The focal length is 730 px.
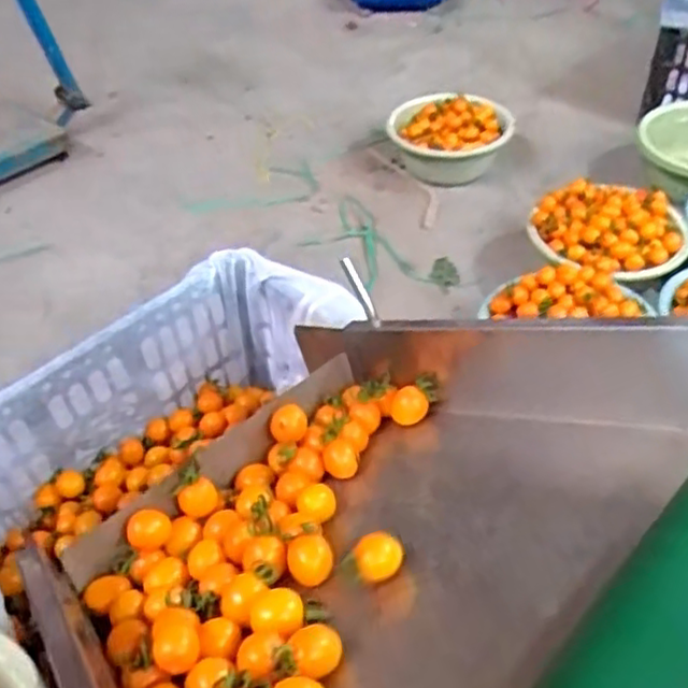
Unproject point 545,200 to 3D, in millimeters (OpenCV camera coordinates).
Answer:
(344, -245, 1241)

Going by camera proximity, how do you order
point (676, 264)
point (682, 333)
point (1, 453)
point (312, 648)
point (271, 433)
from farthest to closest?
point (676, 264)
point (1, 453)
point (271, 433)
point (682, 333)
point (312, 648)

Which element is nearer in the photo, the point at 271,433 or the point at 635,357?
the point at 635,357

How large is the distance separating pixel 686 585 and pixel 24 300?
1.32 meters

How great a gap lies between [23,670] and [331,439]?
280mm

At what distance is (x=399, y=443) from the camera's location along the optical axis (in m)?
0.62

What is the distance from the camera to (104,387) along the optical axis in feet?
2.88

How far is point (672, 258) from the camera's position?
1.15 metres

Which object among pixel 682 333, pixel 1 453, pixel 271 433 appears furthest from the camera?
pixel 1 453

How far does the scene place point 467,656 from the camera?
1.314 feet

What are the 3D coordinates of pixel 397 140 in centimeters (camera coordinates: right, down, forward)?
(11.3, -43.3, 155.0)

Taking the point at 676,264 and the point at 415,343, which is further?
the point at 676,264

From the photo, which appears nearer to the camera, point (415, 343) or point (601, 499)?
point (601, 499)

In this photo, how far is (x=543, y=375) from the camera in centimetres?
54.2

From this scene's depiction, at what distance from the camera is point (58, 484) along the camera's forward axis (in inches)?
32.94

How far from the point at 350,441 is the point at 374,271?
0.88 m

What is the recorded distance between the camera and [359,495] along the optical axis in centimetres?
57.1

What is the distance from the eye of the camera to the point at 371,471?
1.940 ft

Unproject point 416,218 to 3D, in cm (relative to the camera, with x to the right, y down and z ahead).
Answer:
(14.4, -24.9, 144.7)

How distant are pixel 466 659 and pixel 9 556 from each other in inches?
23.27

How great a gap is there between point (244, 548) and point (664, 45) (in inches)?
59.18

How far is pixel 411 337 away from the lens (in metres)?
0.63

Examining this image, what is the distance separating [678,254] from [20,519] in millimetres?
1021
